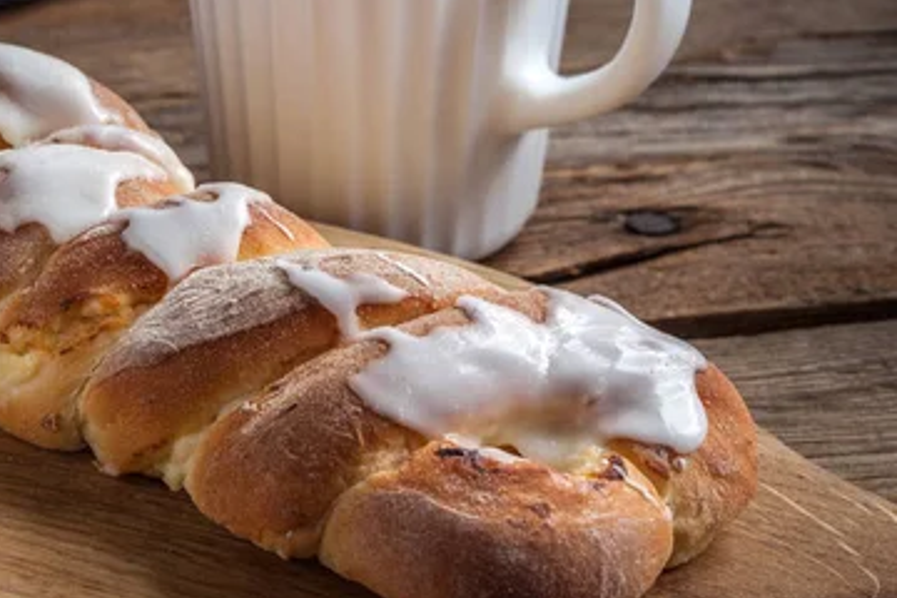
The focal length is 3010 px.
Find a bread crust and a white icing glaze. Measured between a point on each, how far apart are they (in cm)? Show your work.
Bread crust: at (165, 347), depth ≈ 48.9 cm
White icing glaze: at (541, 379), depth ≈ 47.6 cm
Gap across the image ≈ 6.0 cm
Depth gap = 48.9 − 47.6 = 1.3 cm
Straight-line distance = √(gap across the image² + depth gap²) = √(6.0² + 1.3²) = 6.1 cm
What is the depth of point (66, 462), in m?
0.508
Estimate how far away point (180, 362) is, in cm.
48.6
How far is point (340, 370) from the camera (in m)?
0.477
